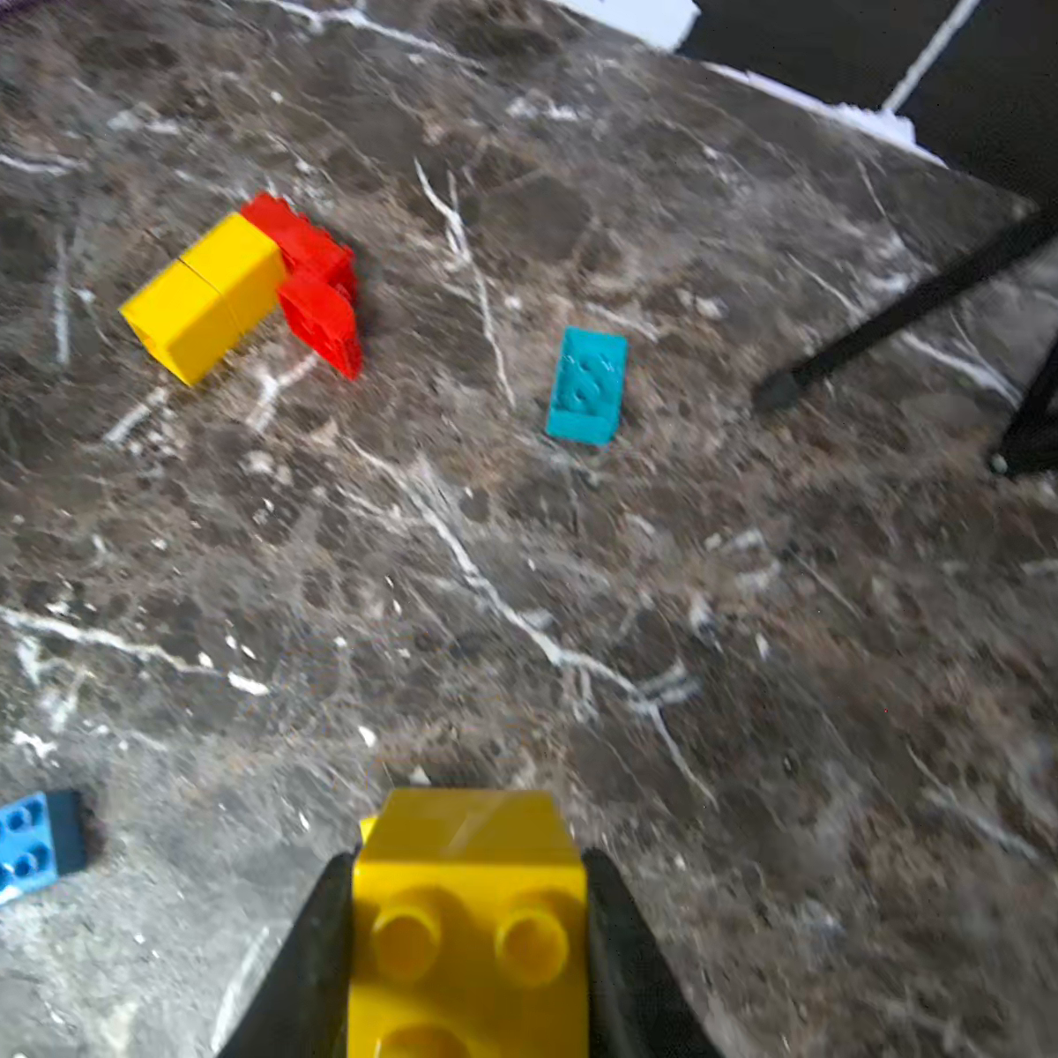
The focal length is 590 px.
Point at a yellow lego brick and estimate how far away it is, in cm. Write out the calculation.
Pixel: (469, 979)
Endpoints: (354, 923), (584, 923)
Apparent span = 584 − 354 = 230 px
Real span ≈ 3.1 cm
Distance = focal length × real span / apparent span = 590 × 3.1 / 230 = 8.0 cm
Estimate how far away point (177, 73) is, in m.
0.387
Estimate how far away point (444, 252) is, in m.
0.343
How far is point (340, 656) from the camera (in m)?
0.270
